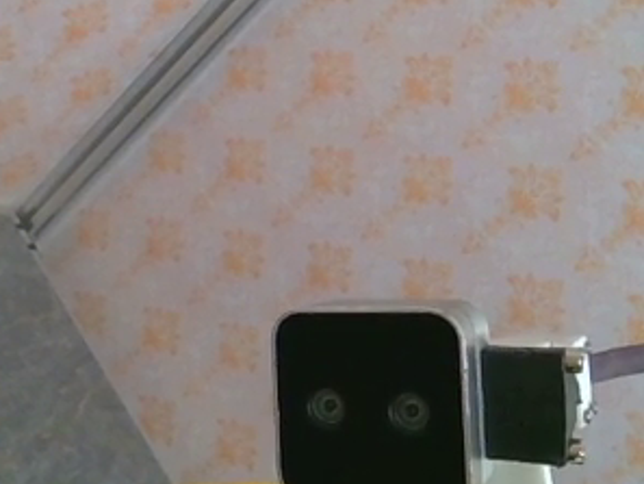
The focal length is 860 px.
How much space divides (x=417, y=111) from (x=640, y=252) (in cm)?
22.6

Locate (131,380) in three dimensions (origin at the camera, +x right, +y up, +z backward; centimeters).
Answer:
(-20.5, -14.8, -90.1)

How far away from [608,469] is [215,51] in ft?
1.743

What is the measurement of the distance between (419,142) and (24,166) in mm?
414

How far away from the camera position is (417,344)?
0.176 meters

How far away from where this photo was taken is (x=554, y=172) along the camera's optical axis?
752mm

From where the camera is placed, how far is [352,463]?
180 mm

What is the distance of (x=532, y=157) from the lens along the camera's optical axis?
76.0 centimetres

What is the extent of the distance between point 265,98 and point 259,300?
0.203 m

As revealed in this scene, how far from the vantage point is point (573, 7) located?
2.473 ft

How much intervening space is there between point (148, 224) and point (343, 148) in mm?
231

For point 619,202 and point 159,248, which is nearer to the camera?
point 619,202

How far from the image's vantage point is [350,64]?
2.714 ft

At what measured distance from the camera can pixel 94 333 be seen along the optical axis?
924 millimetres

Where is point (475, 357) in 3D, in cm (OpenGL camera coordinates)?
(3.0, -2.3, -17.7)

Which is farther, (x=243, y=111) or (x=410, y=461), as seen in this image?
(x=243, y=111)

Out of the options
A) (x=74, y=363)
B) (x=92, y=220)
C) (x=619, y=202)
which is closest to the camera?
(x=619, y=202)

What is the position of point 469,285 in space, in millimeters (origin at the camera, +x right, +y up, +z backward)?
(127, -37, -774)

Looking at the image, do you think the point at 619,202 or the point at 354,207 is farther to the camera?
the point at 354,207

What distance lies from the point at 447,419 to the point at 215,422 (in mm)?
713

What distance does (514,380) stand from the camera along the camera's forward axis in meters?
0.174

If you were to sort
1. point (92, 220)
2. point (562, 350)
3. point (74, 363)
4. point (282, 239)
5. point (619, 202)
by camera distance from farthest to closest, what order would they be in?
point (92, 220) → point (282, 239) → point (74, 363) → point (619, 202) → point (562, 350)

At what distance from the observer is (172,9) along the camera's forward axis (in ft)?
2.742
